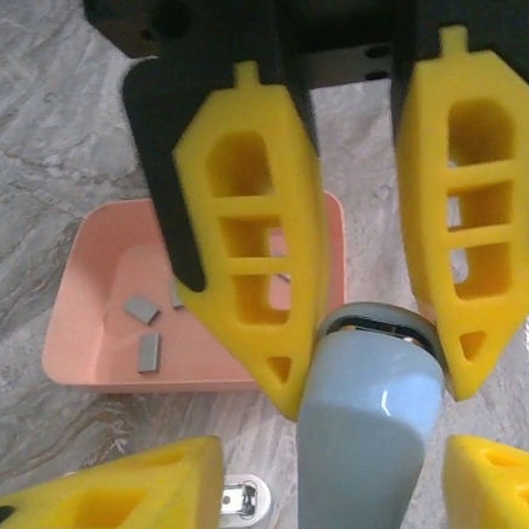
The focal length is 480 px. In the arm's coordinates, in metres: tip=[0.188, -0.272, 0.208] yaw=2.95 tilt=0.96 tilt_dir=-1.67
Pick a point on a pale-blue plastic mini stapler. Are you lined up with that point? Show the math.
Pale-blue plastic mini stapler: at (363, 466)
Spot straight below the gripper: (333, 463)
Gap right in the image ≈ 0.007 m
Gap up in the image ≈ -0.003 m
Image right, in the arm's axes = (cos(yaw), sin(yaw)) = (cos(2.95), sin(2.95)) = (-0.982, 0.190)
Image up, in the arm's axes = (-sin(yaw), cos(yaw)) = (-0.190, -0.982)
Move = gap right × image right + gap up × image up = 0.007 × (-0.982, 0.190) + (-0.003) × (-0.190, -0.982) = (-0.006, 0.004) m
Goal = tip + move = (0.188, -0.272) + (-0.006, 0.004) = (0.182, -0.268) m
Length of the move = √((-0.006)² + 0.004²) = 0.007 m
Lined up (within 0.02 m)? 0.007 < 0.02, so yes
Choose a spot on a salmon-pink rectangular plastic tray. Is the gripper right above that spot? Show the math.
Salmon-pink rectangular plastic tray: at (89, 344)
Spot straight below the gripper: (333, 463)
Gap right in the image ≈ -0.189 m
Gap up in the image ≈ 0.106 m
Image right, in the arm's axes = (cos(yaw), sin(yaw)) = (cos(2.95), sin(2.95)) = (-0.982, 0.190)
Image up, in the arm's axes = (-sin(yaw), cos(yaw)) = (-0.190, -0.982)
Move = gap right × image right + gap up × image up = -0.189 × (-0.982, 0.190) + 0.106 × (-0.190, -0.982) = (0.165, -0.140) m
Goal = tip + move = (0.188, -0.272) + (0.165, -0.140) = (0.353, -0.412) m
Length of the move = √(0.165² + (-0.140)²) = 0.216 m
Lined up (within 0.02 m)? 0.216 ≥ 0.02, so no
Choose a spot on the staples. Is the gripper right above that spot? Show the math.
Staples: at (142, 310)
Spot straight below the gripper: (333, 463)
Gap right in the image ≈ -0.158 m
Gap up in the image ≈ 0.130 m
Image right, in the arm's axes = (cos(yaw), sin(yaw)) = (cos(2.95), sin(2.95)) = (-0.982, 0.190)
Image up, in the arm's axes = (-sin(yaw), cos(yaw)) = (-0.190, -0.982)
Move = gap right × image right + gap up × image up = -0.158 × (-0.982, 0.190) + 0.130 × (-0.190, -0.982) = (0.130, -0.158) m
Goal = tip + move = (0.188, -0.272) + (0.130, -0.158) = (0.318, -0.430) m
Length of the move = √(0.130² + (-0.158)²) = 0.205 m
Lined up (within 0.02 m)? 0.205 ≥ 0.02, so no
